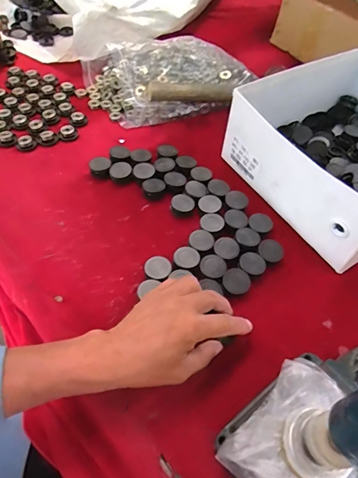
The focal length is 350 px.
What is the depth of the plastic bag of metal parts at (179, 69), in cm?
65.9
